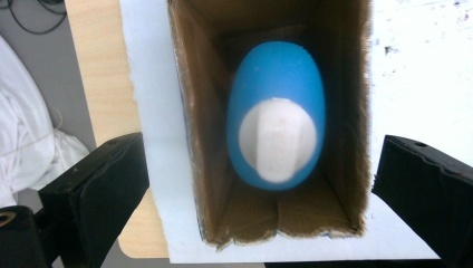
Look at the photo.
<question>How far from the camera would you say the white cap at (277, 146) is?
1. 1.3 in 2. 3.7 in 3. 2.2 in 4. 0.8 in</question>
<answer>2</answer>
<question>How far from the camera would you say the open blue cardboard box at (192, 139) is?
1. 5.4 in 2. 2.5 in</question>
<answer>1</answer>
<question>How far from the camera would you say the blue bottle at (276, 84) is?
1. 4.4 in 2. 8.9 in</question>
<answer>1</answer>
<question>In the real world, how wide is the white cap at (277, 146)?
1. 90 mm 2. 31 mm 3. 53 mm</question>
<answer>2</answer>
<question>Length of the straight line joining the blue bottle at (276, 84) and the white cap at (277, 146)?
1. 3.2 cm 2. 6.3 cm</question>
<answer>1</answer>
